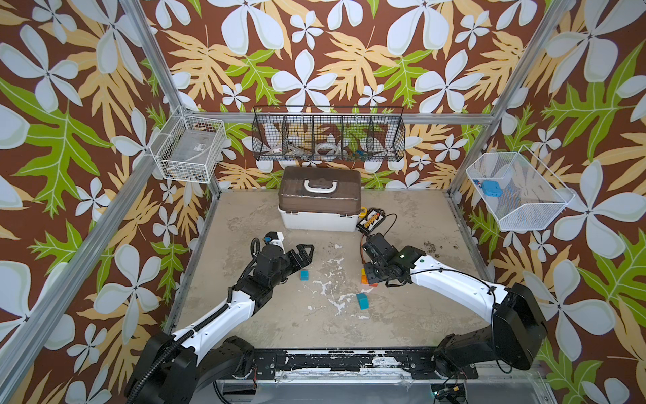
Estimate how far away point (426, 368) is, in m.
0.75
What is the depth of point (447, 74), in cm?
84.3
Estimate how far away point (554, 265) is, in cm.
70.7
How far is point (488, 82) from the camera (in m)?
0.87
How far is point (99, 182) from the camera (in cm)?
59.9
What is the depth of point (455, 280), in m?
0.51
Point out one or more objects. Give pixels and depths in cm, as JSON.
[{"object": "white box with brown lid", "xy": [309, 198], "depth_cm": 90.8}, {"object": "black base rail", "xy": [392, 364], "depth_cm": 76.6}, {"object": "blue device in basket", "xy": [491, 188], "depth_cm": 87.4}, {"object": "black wire basket", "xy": [285, 132], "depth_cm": 98.0}, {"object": "teal rectangular block", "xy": [363, 300], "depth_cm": 88.3}]
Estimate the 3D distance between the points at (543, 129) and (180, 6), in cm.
112.8
